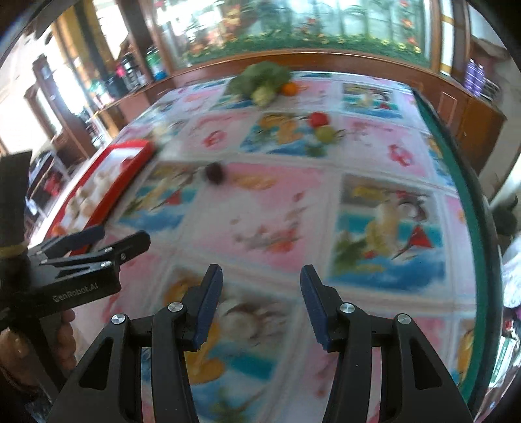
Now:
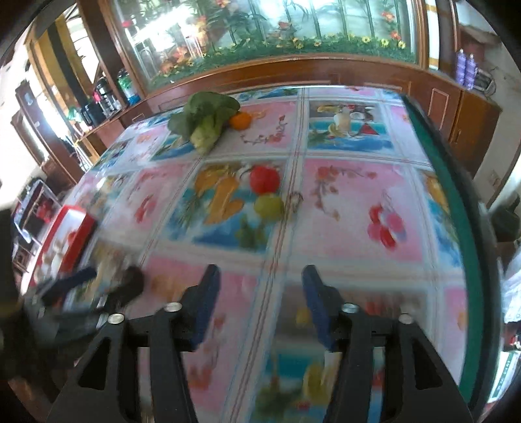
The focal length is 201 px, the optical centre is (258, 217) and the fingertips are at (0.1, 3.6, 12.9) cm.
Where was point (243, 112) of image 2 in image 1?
[291, 83]
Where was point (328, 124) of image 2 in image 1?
[356, 99]
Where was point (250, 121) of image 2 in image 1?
[296, 91]
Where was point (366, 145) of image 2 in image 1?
[385, 114]
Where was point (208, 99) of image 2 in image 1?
[270, 67]
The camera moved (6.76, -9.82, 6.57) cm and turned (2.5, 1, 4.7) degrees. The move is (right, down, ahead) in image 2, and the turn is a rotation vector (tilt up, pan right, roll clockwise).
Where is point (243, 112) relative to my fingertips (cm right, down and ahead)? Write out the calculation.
Same point in image 1: (291, 83)
Lens distortion: too large to triangulate
Depth by eye: about 29.0 cm
Right of the camera: about -2.5 cm
Down from the camera: about -16.8 cm
From the fingertips = (right, down, depth) - fingertips = (-2.5, -16.8, 29.0) - (0.1, 3.6, 12.9) = (-2.6, -20.4, 16.1) cm
If I closed now, would that point be between the fingertips? no
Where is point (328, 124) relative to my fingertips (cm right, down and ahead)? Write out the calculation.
Same point in image 1: (356, 99)
Lens distortion: too large to triangulate
Depth by eye: about 26.3 cm
Right of the camera: about 10.4 cm
Down from the camera: about -13.8 cm
From the fingertips = (right, down, depth) - fingertips = (10.4, -13.8, 26.3) - (0.1, 3.6, 12.9) = (10.3, -17.4, 13.4) cm
If I closed now, would that point be between the fingertips? no
